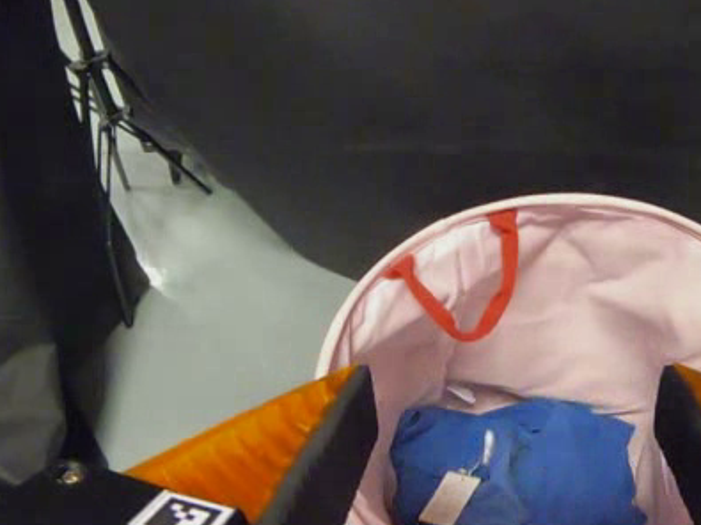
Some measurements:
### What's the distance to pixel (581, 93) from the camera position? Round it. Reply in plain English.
The estimated depth of pixel (581, 93) from the camera is 54 centimetres.

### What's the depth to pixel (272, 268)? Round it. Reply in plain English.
Seen from the camera, pixel (272, 268) lies at a depth of 101 centimetres.

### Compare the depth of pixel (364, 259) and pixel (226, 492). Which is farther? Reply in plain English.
In terms of distance to the camera, between pixel (364, 259) and pixel (226, 492) the larger belongs to pixel (364, 259).

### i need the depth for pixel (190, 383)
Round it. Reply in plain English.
In this image, the depth of pixel (190, 383) is roughly 93 centimetres.

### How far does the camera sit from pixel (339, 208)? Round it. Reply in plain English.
The camera is separated from pixel (339, 208) by 83 centimetres.

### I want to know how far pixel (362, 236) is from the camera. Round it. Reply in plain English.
The distance between the lens and pixel (362, 236) is 89 centimetres.

